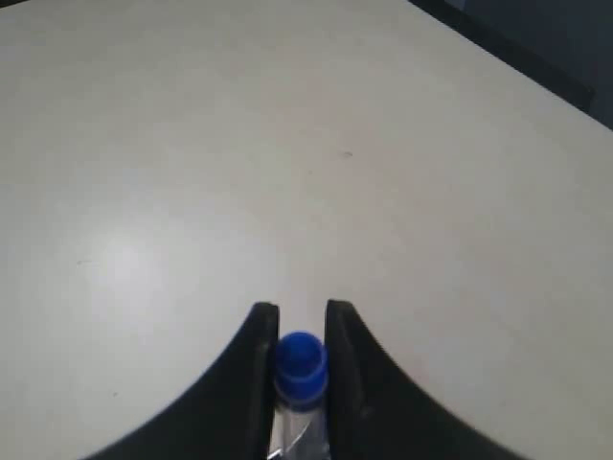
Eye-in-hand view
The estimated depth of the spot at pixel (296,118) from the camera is 42 cm.
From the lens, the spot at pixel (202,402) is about 7 cm away.
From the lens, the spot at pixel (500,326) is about 28 cm away.
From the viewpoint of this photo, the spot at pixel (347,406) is 8 cm away.
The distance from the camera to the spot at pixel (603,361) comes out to 27 cm.
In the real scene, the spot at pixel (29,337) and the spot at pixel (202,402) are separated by 28 cm, point to point.
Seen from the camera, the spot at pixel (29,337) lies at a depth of 30 cm.
